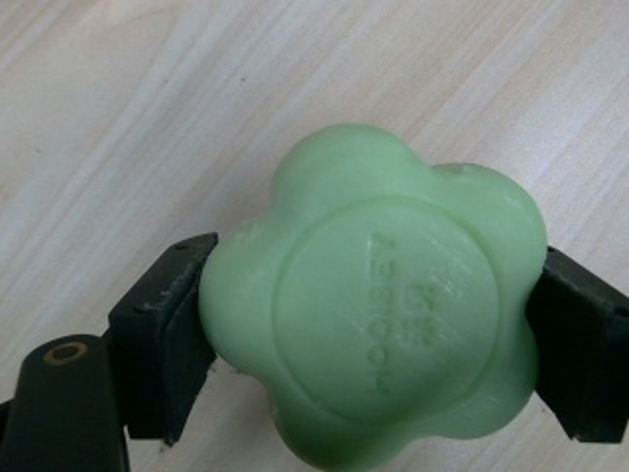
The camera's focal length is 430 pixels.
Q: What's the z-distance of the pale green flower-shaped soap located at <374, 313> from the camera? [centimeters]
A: That's 7.2cm.
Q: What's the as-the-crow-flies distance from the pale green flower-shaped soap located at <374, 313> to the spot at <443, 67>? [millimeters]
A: Close to 104mm.
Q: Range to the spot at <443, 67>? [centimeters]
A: Roughly 14.2cm.
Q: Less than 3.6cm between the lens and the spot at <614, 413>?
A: No
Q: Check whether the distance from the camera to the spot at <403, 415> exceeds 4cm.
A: Yes
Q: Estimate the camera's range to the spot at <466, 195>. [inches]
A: The spot at <466, 195> sits about 2.9in away.
